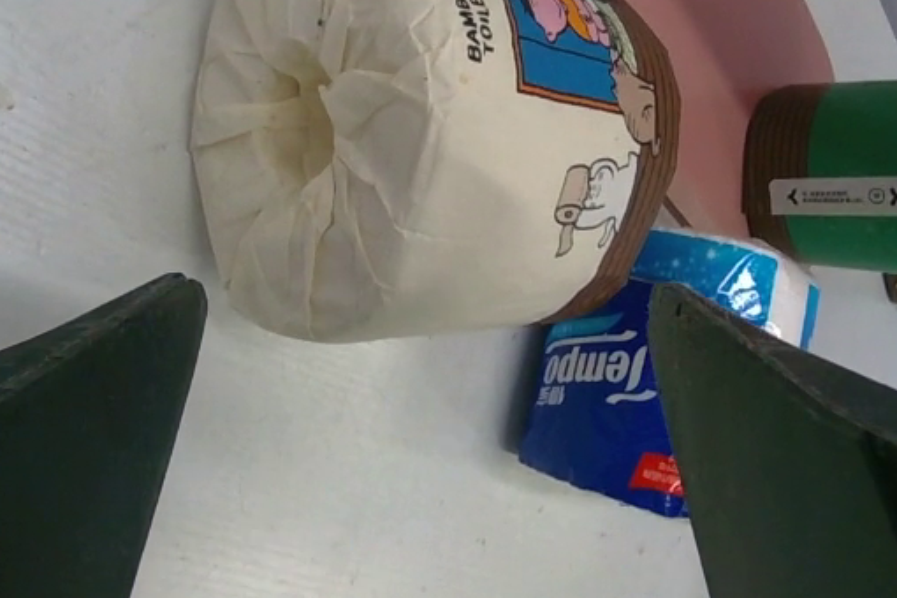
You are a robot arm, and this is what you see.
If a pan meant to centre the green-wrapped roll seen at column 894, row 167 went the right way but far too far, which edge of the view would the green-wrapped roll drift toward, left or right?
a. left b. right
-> a
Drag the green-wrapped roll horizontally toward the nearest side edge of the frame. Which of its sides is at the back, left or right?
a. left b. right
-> a
